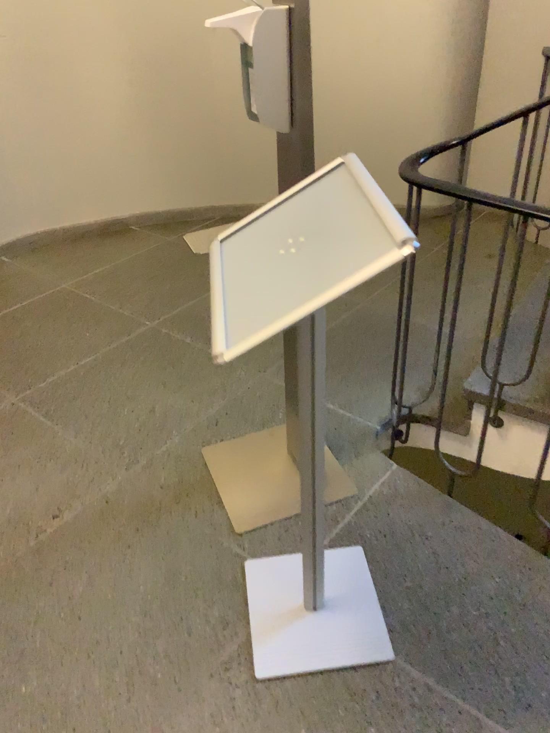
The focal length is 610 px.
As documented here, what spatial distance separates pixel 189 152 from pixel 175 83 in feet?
1.26

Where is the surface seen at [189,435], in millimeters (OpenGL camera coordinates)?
(-296, -268, -2125)

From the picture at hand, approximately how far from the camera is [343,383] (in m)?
2.32

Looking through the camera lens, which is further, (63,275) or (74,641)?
(63,275)

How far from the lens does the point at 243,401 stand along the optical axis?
89.5 inches

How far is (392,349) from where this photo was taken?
70.4 inches

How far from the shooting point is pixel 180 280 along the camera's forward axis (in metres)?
3.12

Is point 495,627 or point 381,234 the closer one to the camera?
point 381,234

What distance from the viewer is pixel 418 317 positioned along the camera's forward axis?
225 cm

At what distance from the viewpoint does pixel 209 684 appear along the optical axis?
1396 millimetres

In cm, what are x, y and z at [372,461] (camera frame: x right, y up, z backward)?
(32, -33, -197)

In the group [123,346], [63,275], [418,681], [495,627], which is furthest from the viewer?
[63,275]

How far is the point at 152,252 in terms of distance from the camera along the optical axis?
11.3ft

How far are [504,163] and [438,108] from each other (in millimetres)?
637

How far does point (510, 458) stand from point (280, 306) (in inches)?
60.5

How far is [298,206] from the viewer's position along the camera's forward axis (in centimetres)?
111

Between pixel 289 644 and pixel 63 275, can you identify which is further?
pixel 63 275

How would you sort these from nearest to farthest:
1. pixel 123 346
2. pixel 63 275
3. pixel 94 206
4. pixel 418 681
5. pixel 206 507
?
pixel 418 681
pixel 206 507
pixel 123 346
pixel 63 275
pixel 94 206

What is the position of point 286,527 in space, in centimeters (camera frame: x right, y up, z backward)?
(4, -49, -177)

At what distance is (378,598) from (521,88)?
2.89 m

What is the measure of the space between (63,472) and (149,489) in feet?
1.02

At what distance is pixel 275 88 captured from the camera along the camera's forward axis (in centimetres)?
130

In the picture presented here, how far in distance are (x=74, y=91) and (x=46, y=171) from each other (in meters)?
0.47
